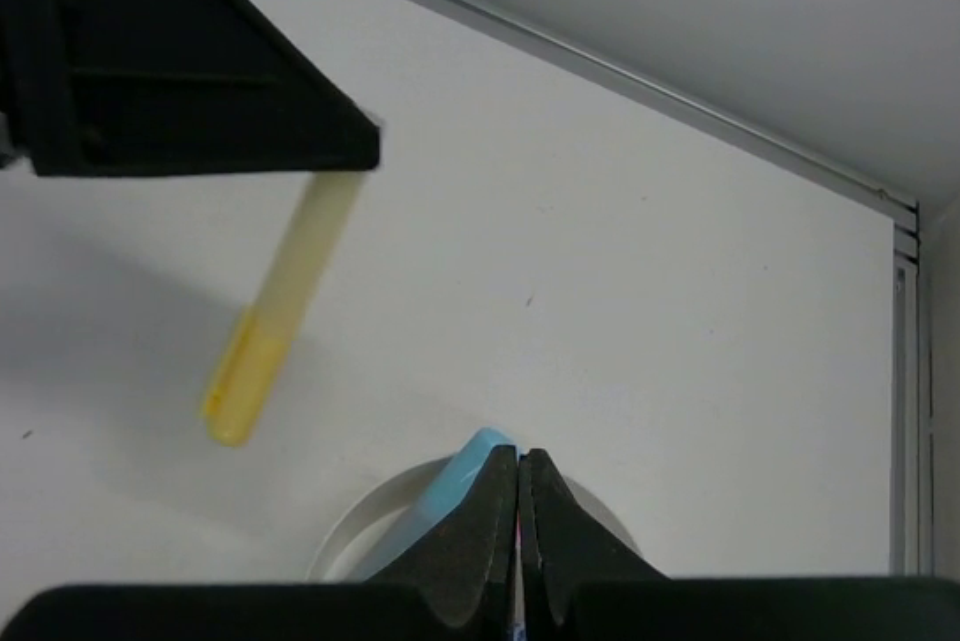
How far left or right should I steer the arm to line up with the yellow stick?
left by 8.0 centimetres
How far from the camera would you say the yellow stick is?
21.7 centimetres
